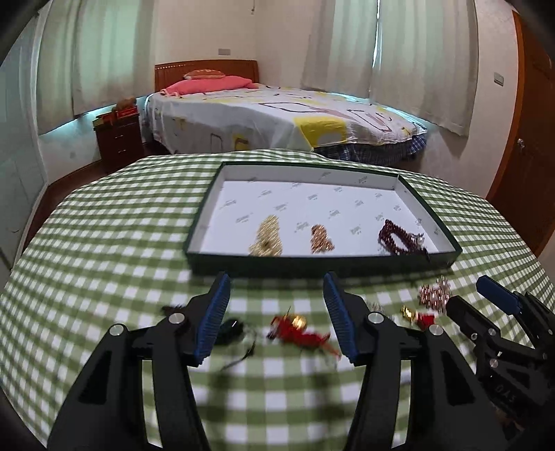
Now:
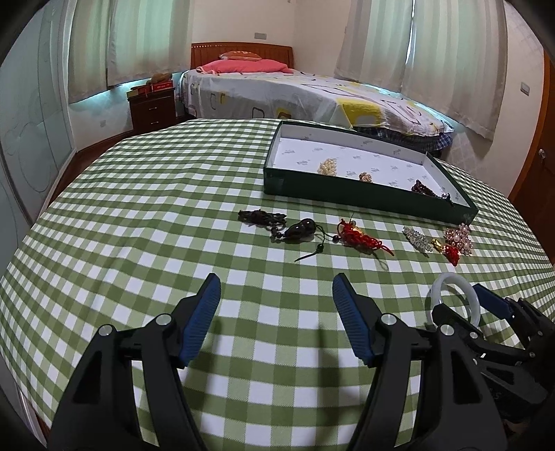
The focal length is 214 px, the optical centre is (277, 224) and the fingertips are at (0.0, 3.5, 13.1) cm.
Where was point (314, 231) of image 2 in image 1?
[243, 331]
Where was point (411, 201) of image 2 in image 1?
[375, 265]
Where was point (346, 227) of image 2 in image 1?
[281, 324]
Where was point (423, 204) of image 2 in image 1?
[390, 262]
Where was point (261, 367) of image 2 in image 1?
out of view
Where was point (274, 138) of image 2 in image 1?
[210, 190]
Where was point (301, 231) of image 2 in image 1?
[227, 332]
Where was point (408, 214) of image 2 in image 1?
[372, 275]
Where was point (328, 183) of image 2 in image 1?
[264, 261]
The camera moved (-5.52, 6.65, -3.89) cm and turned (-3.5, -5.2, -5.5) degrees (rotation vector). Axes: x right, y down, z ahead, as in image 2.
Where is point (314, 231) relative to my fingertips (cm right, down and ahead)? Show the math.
Match in image 1: (243, 331)
Lens distortion: too large to triangulate
Depth by eye ~ 19.7 cm
Right of the camera = (x - centre x) * depth / focal length = (314 - 277) * 19.7 / 214 = 3.4 cm
Down from the camera = (y - centre y) * depth / focal length = (231 - 224) * 19.7 / 214 = 0.6 cm
From the fingertips = (right, down, depth) - fingertips = (3.4, 0.6, 19.7) - (0.0, 3.5, 13.1) = (3.4, -2.9, 6.6) cm
Between the fingers? no
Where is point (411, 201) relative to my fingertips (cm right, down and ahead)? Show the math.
Match in image 1: (375, 265)
Lens distortion: too large to triangulate
Depth by eye ~ 22.6 cm
Right of the camera ~ 16.6 cm
Down from the camera ~ -2.8 cm
From the fingertips = (right, down, depth) - fingertips = (16.6, -2.8, 22.6) - (0.0, 3.5, 13.1) = (16.6, -6.3, 9.5) cm
Between the fingers? no
